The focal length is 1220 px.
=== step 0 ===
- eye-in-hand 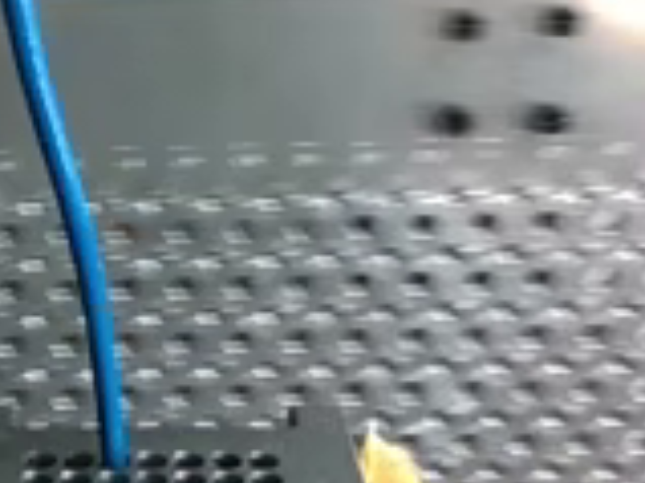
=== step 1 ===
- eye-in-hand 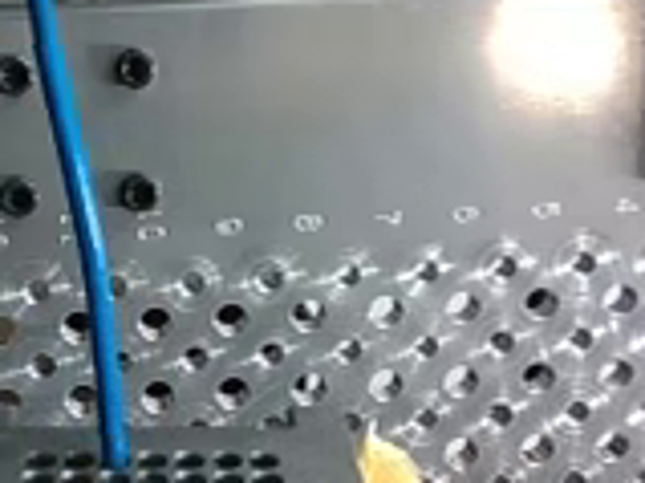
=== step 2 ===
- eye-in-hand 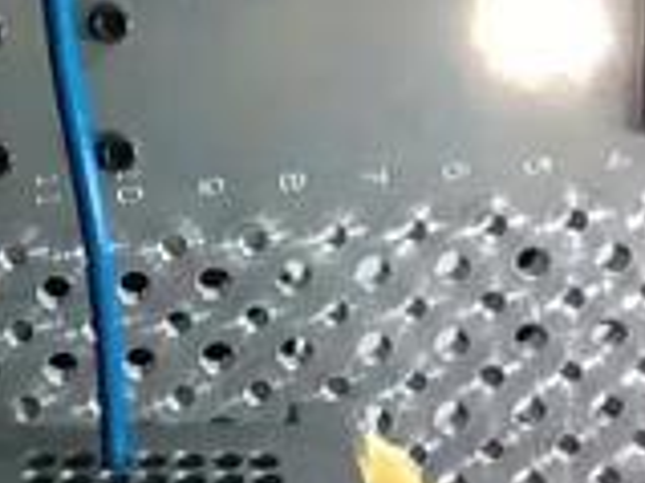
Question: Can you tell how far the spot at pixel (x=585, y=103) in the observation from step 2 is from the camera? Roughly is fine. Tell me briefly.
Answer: It's about 12 inches away.

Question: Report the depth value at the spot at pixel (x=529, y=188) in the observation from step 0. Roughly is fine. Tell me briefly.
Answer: Approximately 16 inches.

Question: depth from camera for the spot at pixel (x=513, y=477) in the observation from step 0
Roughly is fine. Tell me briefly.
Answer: I'd estimate 18 inches.

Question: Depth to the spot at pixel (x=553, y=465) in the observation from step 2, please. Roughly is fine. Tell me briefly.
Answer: About 13 inches from the camera.

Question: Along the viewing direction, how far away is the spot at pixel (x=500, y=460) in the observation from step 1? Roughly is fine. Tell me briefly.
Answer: 13 inches, roughly.

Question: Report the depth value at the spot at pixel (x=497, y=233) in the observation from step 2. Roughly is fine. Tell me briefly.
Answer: It's 12 inches away.

